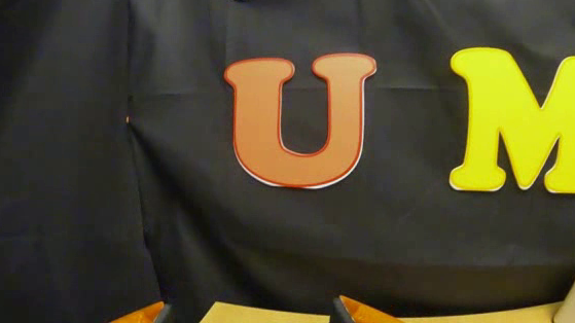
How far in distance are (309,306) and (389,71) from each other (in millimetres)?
600

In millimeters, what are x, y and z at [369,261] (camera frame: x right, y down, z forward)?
(170, 228, 620)

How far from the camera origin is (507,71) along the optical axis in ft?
1.52

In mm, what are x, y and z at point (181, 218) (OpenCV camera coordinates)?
(-264, 163, 774)

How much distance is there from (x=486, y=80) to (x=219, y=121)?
0.56 meters

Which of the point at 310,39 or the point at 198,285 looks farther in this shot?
the point at 198,285

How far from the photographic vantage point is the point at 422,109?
561mm

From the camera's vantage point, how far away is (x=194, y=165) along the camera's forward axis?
71.5 cm

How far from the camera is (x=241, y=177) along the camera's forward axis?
691 millimetres

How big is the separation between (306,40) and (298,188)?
34.8 cm

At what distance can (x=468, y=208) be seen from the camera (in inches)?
21.43

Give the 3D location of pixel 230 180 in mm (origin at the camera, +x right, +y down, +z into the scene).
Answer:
(-122, 47, 694)

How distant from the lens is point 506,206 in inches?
20.12

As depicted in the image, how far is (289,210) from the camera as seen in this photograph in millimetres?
663

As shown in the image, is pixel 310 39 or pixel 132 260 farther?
pixel 132 260

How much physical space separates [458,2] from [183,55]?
0.62 metres

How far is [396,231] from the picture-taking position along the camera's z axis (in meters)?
0.60

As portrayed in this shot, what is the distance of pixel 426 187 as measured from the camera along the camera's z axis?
575mm

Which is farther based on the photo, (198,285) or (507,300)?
(198,285)

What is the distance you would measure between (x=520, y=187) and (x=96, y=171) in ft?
3.03

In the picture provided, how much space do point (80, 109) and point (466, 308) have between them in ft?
3.41
